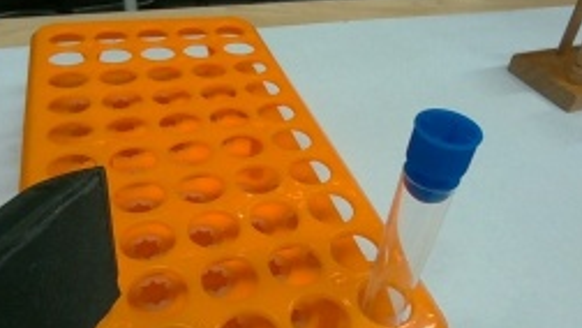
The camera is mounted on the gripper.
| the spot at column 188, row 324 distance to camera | 5.8 inches |
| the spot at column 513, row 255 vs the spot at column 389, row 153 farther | the spot at column 389, row 153 |
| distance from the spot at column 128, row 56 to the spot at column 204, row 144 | 4.2 inches |
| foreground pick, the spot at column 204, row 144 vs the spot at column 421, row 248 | the spot at column 421, row 248 |
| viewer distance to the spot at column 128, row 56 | 11.5 inches |
